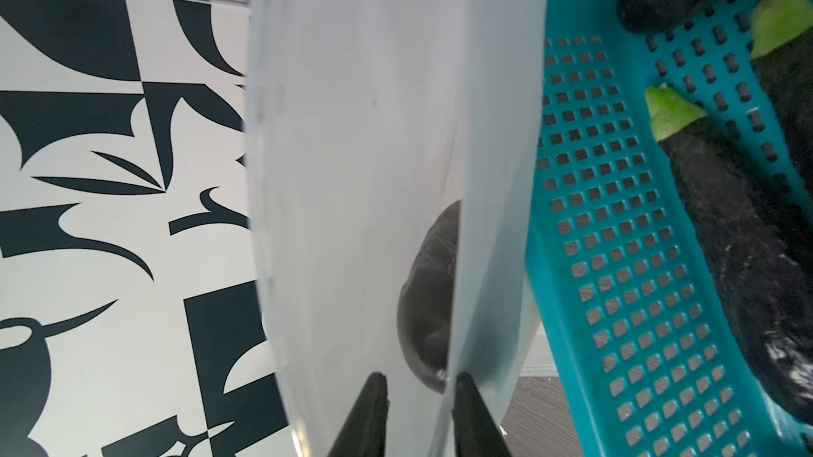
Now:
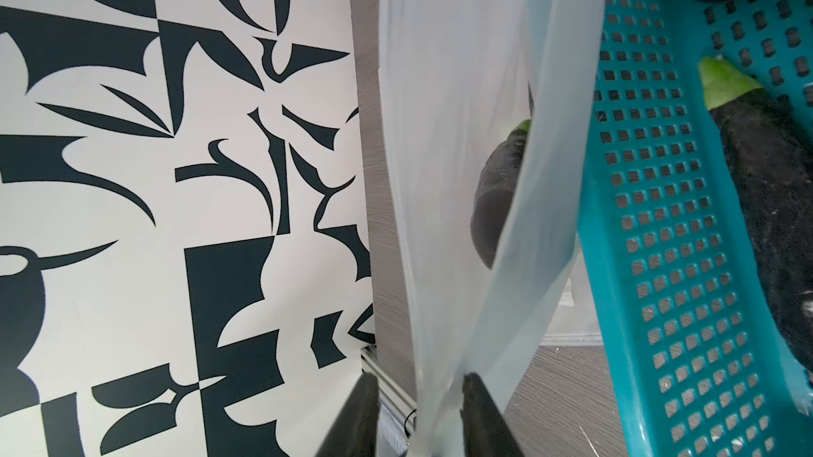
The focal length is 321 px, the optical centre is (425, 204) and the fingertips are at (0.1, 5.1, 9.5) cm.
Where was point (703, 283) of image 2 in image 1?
[670, 320]
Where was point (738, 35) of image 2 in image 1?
[679, 62]
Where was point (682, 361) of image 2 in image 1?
[651, 408]
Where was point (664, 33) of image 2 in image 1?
[608, 65]
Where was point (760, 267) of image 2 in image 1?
[723, 303]
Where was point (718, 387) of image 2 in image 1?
[694, 430]
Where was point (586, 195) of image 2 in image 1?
[532, 248]
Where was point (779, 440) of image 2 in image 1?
out of view
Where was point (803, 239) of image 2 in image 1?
[757, 276]
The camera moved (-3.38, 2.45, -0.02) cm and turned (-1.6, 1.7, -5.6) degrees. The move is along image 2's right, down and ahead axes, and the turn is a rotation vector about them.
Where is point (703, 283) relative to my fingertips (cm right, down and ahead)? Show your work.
Match in image 1: (670, 320)
Lens distortion: small
Without the rotation = (670, 320) rotated by (1.6, -1.7, 5.6) degrees = (641, 330)
Parallax in x = 641 - 703 = -62 px
Pixels from centre = 641 - 425 = 216 px
Depth = (focal length * move right - pixels from centre * move ahead) / parallax = (321 * (-3.38) - 216 * (-0.02)) / (-62) = (-1084.98 - (-4.32)) / (-62) = -1080.66 / (-62) = 17.4 cm
Right of the camera: about 15.2 cm
Down from the camera: about 4.0 cm
Offset = (right, down, depth) - fingertips = (15.2, 4.0, 17.4) - (0.1, 5.1, 9.5) = (15.1, -1.1, 7.9) cm
Would closing now pinch that exact spot? no
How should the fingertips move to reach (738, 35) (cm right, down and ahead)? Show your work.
Match in image 1: (679, 62)
Lens distortion: small
Without the rotation = (679, 62) rotated by (1.6, -1.7, 5.6) degrees = (679, 79)
Parallax in x = 679 - 738 = -59 px
Pixels from centre = 679 - 425 = 254 px
Depth = (focal length * move right - pixels from centre * move ahead) / parallax = (321 * (-3.38) - 254 * (-0.02)) / (-59) = (-1084.98 - (-5.08)) / (-59) = -1079.9 / (-59) = 18.3 cm
Right of the camera: about 17.9 cm
Down from the camera: about -9.0 cm
Offset = (right, down, depth) - fingertips = (17.9, -9.0, 18.3) - (0.1, 5.1, 9.5) = (17.8, -14.1, 8.8) cm
Would closing now pinch that exact spot? no
